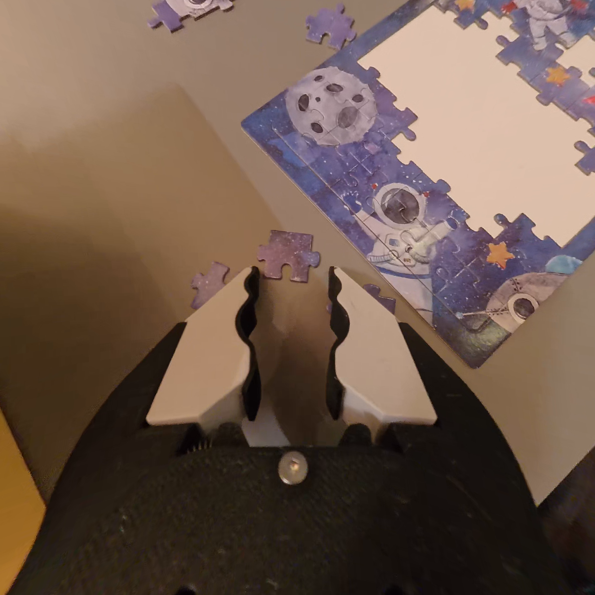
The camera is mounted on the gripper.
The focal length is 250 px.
Operator: Check which of the space-themed jigsaw puzzle at (354, 200) and the point at (338, 325) is farther from the camera.
Robot: space-themed jigsaw puzzle at (354, 200)
Operator: Camera-to-grey table at (96, 160) range? Answer in centimeters.
Robot: 16.5
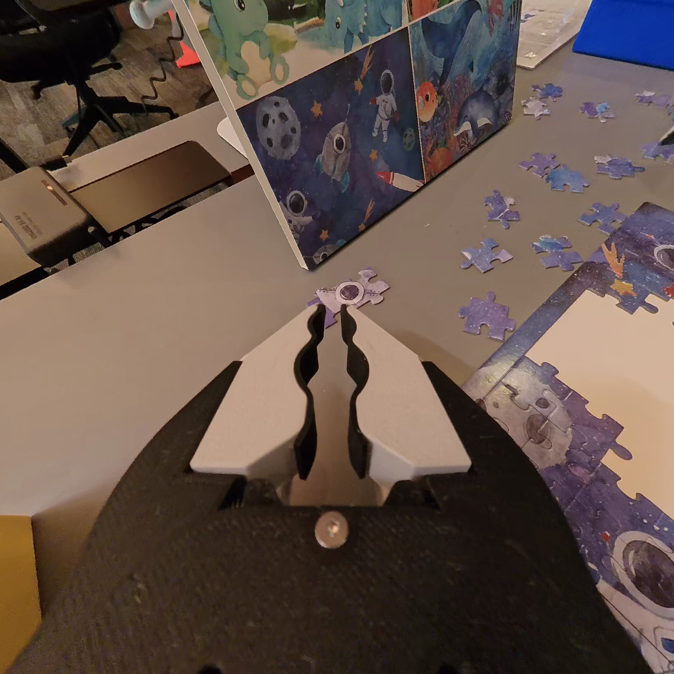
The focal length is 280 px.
Operator: Camera-to-point at (337, 94) range? Answer in centimeters.
Robot: 19.0
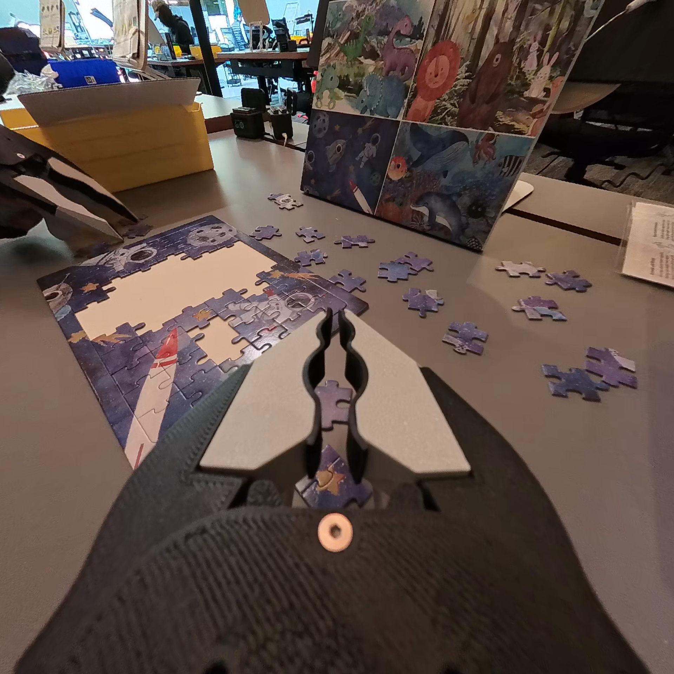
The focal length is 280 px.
Operator: Camera-to-gold star at (330, 477) range? Answer in centimeters.
Robot: 16.7
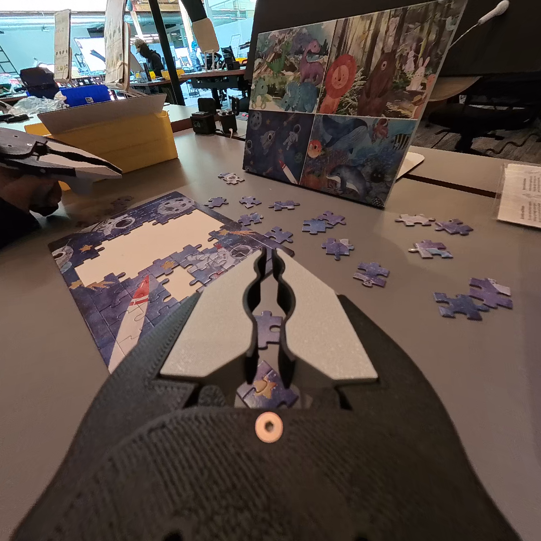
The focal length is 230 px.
Operator: Camera-to-point at (398, 390) range? Answer in centimeters.
Robot: 6.1
